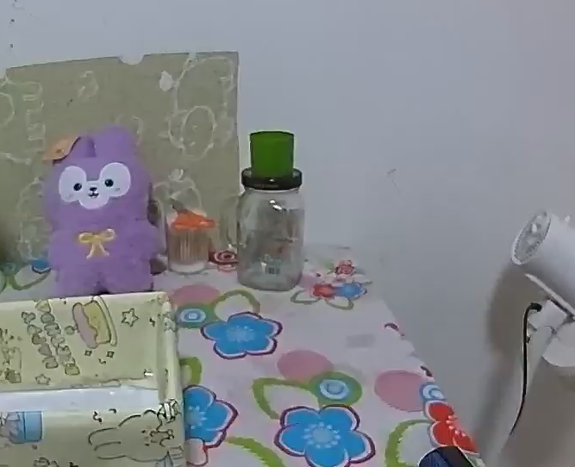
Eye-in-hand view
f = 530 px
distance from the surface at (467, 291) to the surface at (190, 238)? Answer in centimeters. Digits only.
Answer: 48.3
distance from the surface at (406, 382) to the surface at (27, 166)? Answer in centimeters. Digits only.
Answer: 56.2
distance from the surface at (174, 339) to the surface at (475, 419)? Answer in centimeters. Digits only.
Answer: 82.8
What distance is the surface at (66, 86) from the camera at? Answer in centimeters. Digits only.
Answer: 64.8
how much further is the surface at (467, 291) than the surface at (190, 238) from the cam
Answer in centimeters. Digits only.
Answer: 19.9
